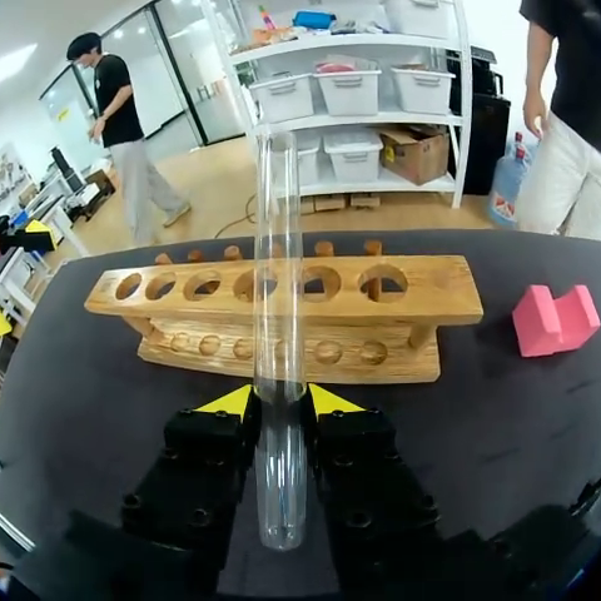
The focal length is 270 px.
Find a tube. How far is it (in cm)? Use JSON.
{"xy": [281, 460], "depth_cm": 8.8}
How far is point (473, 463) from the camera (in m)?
0.110
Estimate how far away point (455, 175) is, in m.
1.212
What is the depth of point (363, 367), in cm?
16.0
